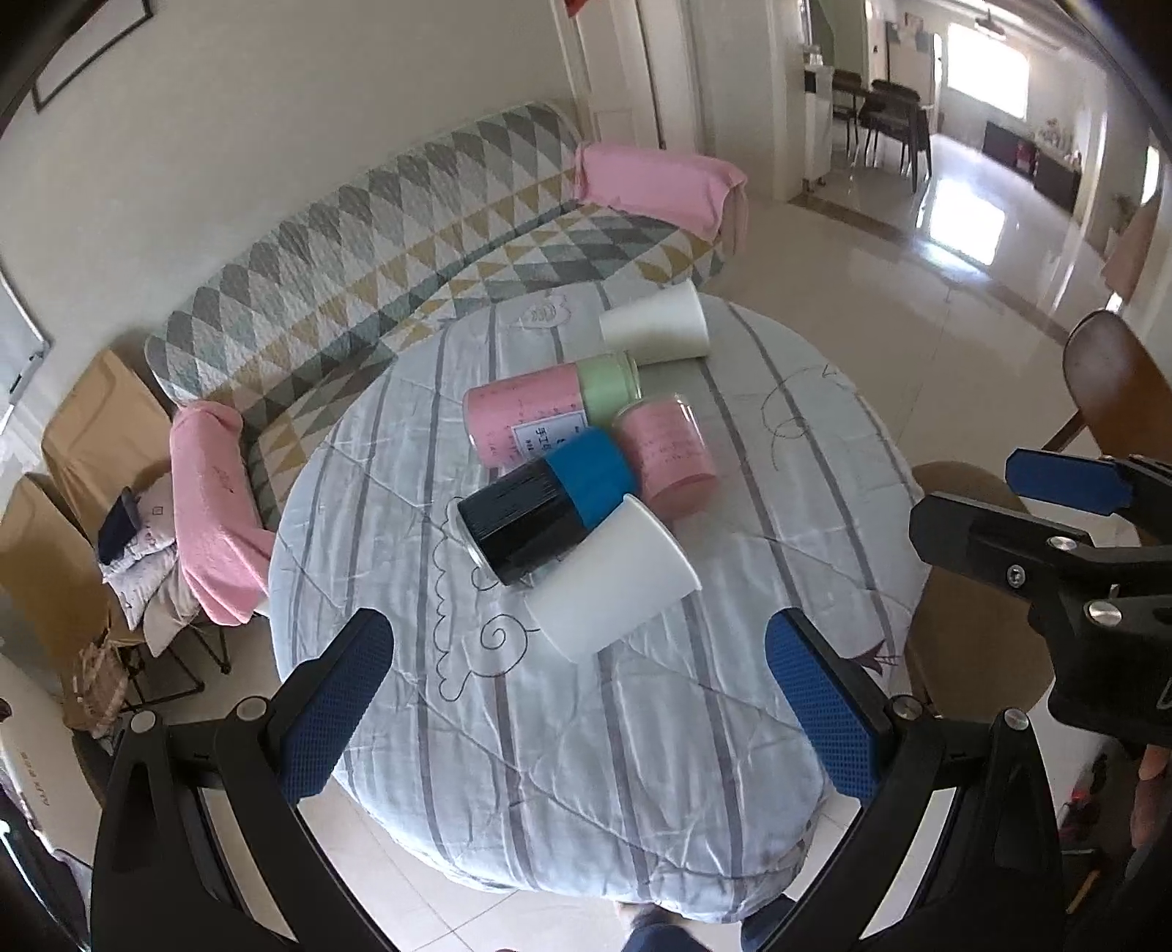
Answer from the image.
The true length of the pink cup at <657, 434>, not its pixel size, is 8cm.
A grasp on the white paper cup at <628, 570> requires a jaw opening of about 6cm.
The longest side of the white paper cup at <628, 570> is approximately 9cm.
